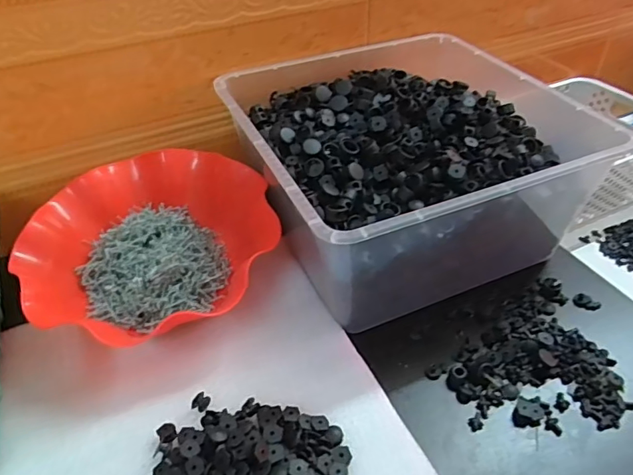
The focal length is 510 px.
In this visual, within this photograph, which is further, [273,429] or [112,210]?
[112,210]

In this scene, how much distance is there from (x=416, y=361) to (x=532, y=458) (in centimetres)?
11.0

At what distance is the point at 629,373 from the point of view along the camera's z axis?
41.3 centimetres

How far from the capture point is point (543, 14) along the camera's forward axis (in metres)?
0.764

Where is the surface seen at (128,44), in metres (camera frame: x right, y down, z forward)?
(-0.180, -0.184, 0.490)

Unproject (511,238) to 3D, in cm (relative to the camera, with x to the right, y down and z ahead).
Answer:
(17.7, 0.1, 45.7)

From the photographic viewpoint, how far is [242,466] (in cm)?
33.5

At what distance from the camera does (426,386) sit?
16.18 inches

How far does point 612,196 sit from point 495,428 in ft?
1.617

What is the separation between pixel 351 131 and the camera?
469 millimetres

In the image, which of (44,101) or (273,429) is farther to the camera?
(44,101)

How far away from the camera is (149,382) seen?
419 millimetres

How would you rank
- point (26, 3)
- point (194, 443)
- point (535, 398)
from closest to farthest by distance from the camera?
point (194, 443), point (535, 398), point (26, 3)

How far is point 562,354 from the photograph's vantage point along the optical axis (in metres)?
0.419

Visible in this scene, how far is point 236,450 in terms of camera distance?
345 millimetres

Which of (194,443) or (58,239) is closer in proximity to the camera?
(194,443)

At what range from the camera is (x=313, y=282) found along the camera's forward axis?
1.598 feet

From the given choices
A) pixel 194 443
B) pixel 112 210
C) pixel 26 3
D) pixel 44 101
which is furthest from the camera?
pixel 112 210

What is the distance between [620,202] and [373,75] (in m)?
0.464

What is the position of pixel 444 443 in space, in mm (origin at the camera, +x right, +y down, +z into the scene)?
(95, 152, 371)

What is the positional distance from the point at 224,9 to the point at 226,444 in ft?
1.327

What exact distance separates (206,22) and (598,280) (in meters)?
0.467

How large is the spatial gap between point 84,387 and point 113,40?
31.5 centimetres
